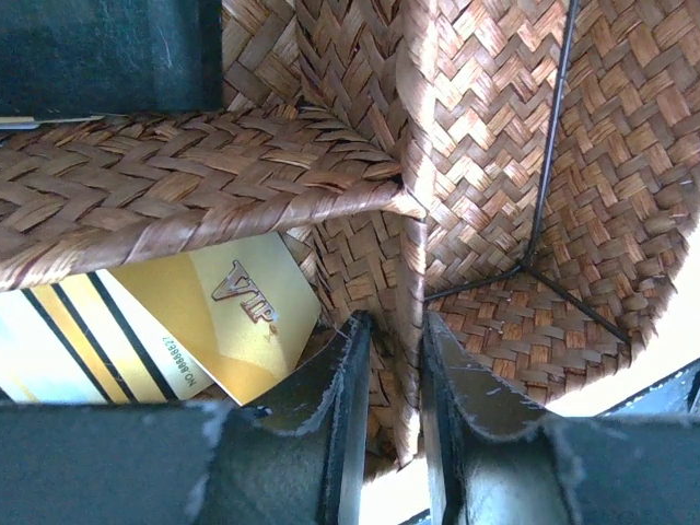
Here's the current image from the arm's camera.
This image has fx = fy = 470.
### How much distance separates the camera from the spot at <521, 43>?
0.175m

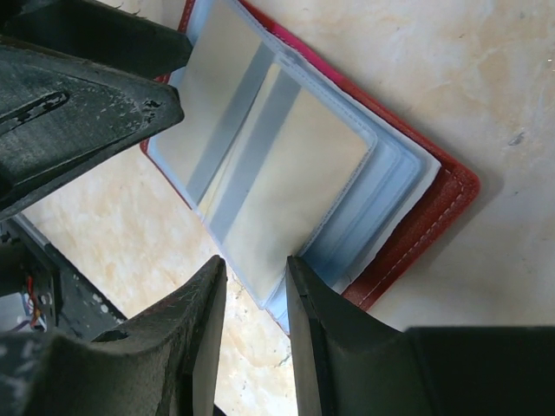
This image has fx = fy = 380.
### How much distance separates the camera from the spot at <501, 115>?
0.107m

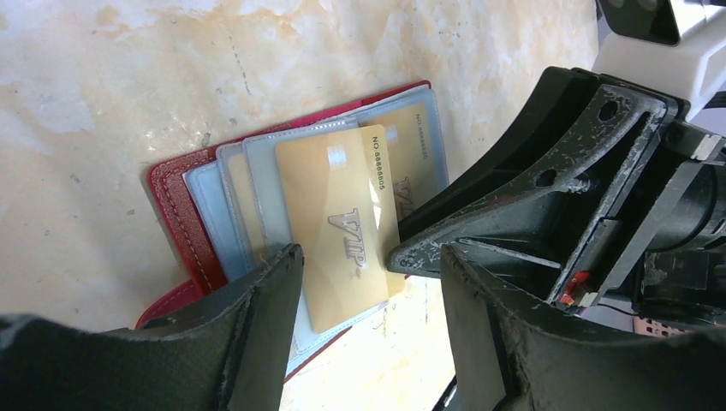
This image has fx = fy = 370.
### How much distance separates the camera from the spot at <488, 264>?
0.175m

